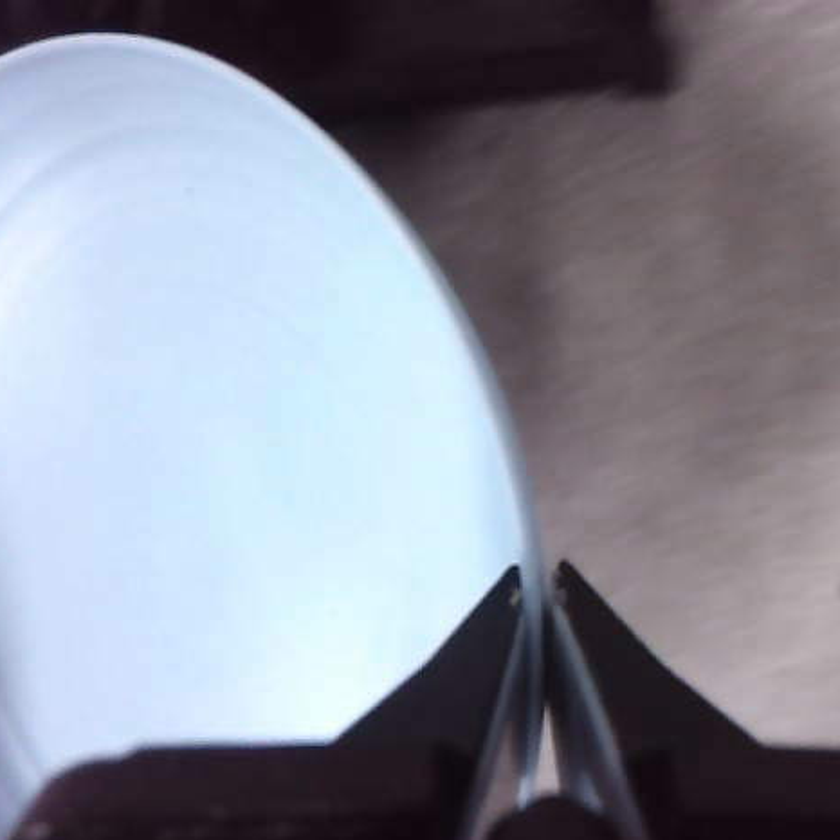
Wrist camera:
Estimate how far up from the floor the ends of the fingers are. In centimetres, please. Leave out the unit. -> 11.1
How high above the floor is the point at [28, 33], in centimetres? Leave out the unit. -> 6.9
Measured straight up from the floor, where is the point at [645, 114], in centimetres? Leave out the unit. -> 0.0
